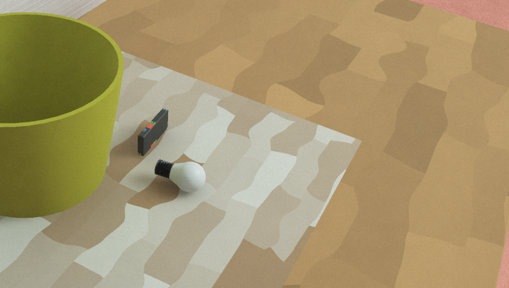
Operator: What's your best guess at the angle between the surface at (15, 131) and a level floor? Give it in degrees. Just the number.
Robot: 82
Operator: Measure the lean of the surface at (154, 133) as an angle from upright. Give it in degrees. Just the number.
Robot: 0
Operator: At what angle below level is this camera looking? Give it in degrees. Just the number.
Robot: 40
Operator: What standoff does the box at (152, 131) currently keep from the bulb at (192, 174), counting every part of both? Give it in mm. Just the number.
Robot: 31
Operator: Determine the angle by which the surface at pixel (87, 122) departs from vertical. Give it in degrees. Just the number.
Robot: 8
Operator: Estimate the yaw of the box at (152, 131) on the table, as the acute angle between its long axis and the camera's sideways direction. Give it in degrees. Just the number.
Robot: 68
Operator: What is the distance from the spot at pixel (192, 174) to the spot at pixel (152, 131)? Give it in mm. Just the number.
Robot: 86
